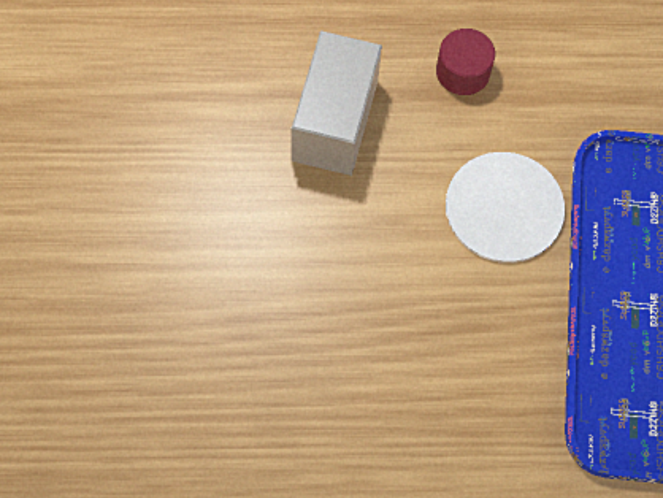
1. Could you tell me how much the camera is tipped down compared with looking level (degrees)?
68°
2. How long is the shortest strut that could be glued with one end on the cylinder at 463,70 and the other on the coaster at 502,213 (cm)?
5.3 cm
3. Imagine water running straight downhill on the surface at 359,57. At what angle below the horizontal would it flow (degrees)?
0°
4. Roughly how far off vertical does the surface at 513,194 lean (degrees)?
90°
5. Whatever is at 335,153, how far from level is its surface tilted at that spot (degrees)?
90°
